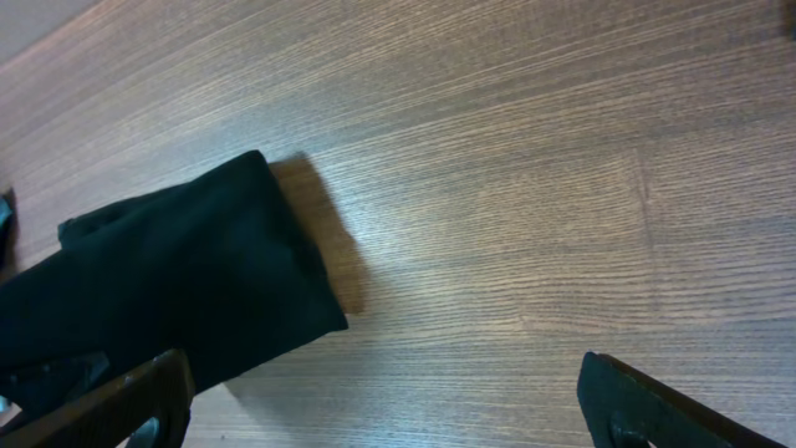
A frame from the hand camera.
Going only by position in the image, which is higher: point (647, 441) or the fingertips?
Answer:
the fingertips
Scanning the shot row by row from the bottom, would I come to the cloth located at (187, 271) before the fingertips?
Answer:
no
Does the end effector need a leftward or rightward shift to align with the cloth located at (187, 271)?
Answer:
left
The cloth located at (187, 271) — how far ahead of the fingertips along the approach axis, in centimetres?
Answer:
17
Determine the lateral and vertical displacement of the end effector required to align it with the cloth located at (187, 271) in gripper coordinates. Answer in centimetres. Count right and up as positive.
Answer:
(-14, -7)
